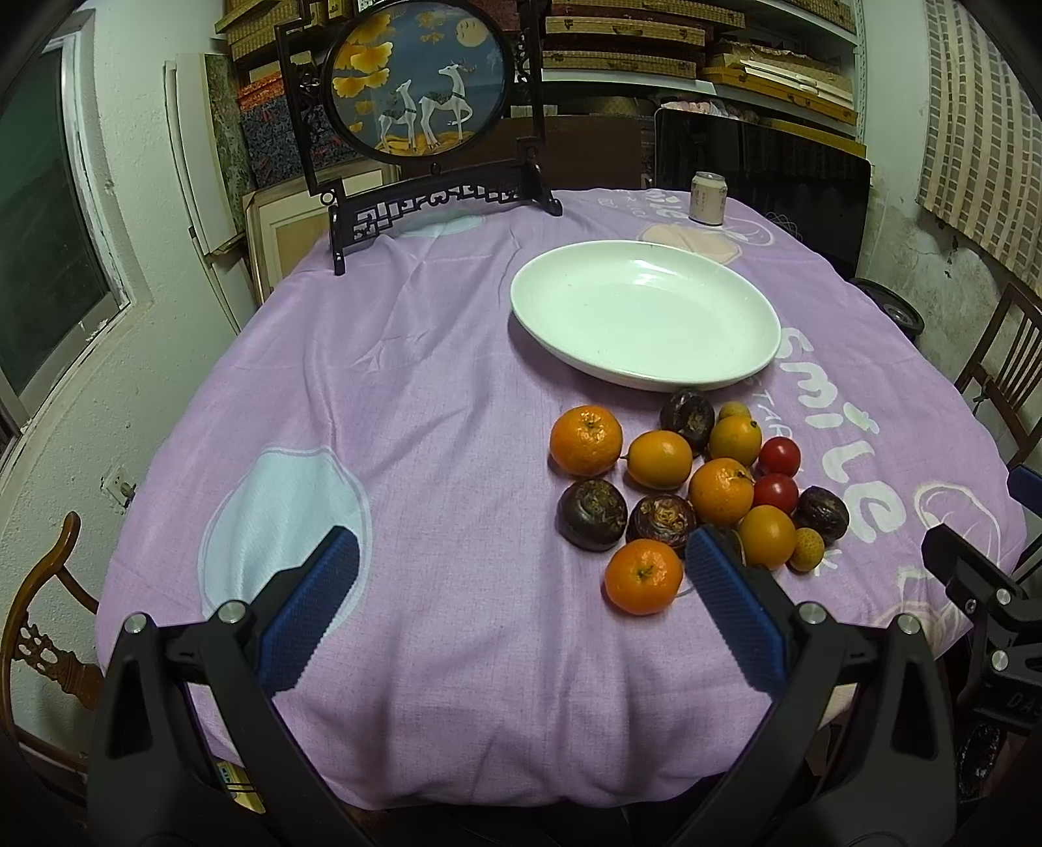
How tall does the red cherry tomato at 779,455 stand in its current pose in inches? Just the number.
0.9
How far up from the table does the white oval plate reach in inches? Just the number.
1.2
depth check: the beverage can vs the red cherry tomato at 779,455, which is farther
beverage can
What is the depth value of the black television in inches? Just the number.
40.4
